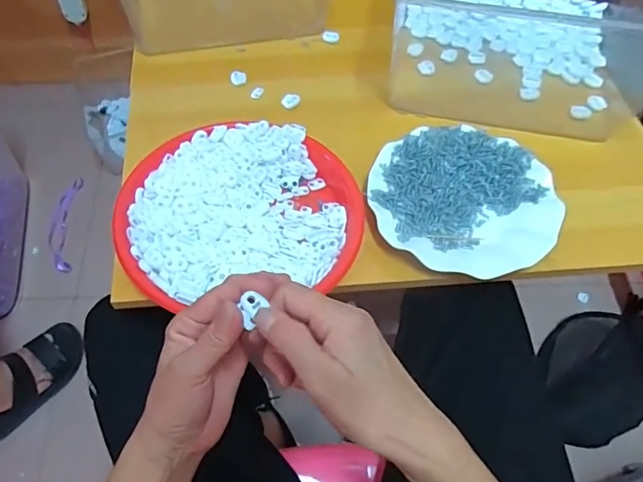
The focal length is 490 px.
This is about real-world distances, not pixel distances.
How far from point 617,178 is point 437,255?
9.40 inches

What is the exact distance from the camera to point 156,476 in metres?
0.30

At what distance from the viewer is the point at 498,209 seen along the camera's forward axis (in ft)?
1.72

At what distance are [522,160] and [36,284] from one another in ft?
2.94

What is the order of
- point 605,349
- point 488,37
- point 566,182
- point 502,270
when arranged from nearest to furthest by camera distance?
point 502,270 → point 566,182 → point 488,37 → point 605,349

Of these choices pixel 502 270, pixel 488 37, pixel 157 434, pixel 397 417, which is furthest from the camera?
pixel 488 37

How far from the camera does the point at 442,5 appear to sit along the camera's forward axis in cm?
68.8

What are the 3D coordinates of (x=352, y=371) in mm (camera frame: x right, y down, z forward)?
(16, 74, 271)

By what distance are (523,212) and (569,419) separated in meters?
0.57

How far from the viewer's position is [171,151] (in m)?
0.50

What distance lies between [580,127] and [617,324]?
0.49 metres

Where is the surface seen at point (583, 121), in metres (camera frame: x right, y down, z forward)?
(0.290, -0.131, 0.602)

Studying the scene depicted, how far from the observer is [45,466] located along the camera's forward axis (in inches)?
32.21

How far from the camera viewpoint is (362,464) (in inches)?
22.83

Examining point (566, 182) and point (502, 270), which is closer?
point (502, 270)

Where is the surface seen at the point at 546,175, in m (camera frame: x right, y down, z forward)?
(0.223, -0.064, 0.533)

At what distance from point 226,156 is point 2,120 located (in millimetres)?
792

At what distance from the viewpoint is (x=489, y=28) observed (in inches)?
26.49

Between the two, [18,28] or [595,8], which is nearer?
[595,8]

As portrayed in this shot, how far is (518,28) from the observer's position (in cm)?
67.4

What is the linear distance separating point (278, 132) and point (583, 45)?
407 mm

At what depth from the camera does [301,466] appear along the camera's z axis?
0.55 meters

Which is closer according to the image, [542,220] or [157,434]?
[157,434]
